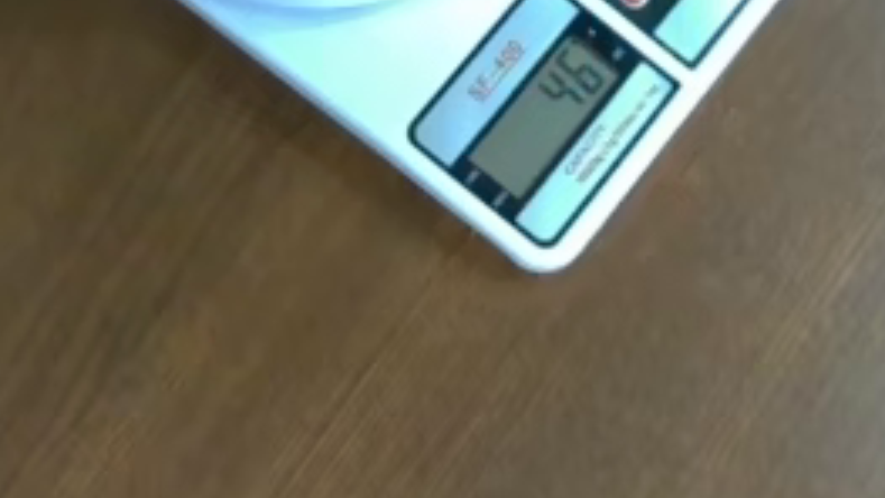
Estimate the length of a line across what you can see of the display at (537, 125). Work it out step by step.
True size ≈ 5.1 cm
Edges: (495, 177), (597, 53)
Size in pixels = √((597 − 495)² + (177 − 53)²) = 161 px
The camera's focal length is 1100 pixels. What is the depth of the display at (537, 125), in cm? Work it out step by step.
Distance = focal length × true size / size in pixels = 1100 × 5.1 / 161 = 34.8 cm
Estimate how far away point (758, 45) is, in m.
0.357
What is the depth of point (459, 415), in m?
0.330
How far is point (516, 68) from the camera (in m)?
0.332
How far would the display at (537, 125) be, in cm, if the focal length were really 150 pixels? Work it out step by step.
Distance = focal length × true size / size in pixels = 150 × 5.1 / 161 = 4.8 cm
